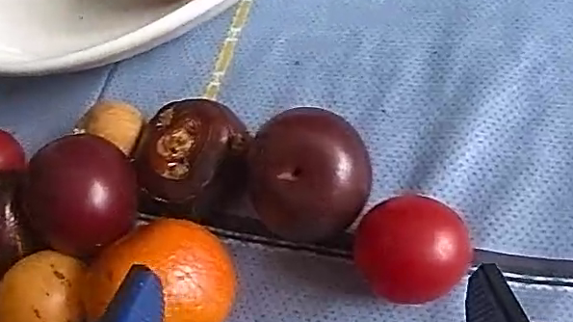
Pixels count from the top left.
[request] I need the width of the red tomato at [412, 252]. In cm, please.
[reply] 3.1 centimeters
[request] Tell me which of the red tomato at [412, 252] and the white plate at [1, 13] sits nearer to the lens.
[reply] the red tomato
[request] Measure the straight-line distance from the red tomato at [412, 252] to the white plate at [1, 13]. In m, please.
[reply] 0.233 meters
